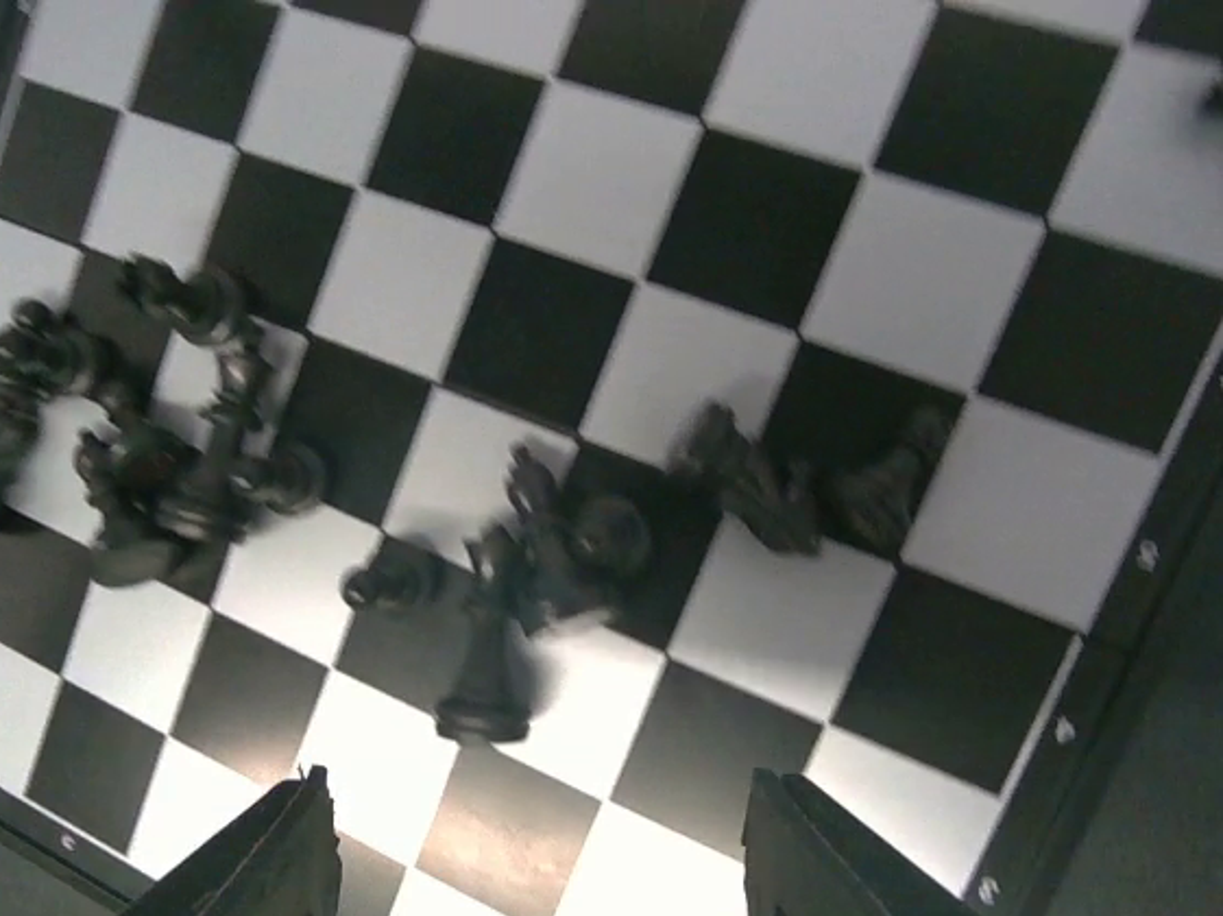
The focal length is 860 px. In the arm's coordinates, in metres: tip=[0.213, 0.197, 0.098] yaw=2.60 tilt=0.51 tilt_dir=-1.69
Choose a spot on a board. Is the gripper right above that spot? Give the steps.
Board: at (807, 240)
Going straight down, the gripper lands at: (623, 700)
Offset right in the picture ≈ 0.035 m
Offset up in the picture ≈ 0.086 m
Picture right, in the arm's axes = (cos(yaw), sin(yaw)) = (cos(2.60), sin(2.60)) = (-0.857, 0.516)
Picture up, in the arm's axes = (-sin(yaw), cos(yaw)) = (-0.516, -0.857)
Move = offset right * picture right + offset up * picture up = 0.035 * (-0.857, 0.516) + 0.086 * (-0.516, -0.857) = (-0.074, -0.056) m
New position = tip + move = (0.213, 0.197) + (-0.074, -0.056) = (0.139, 0.141) m
Length of the move = sqrt((-0.074)^2 + (-0.056)^2) = 0.093 m
Lined up (within 0.02 m)? 0.093 >= 0.02, so no
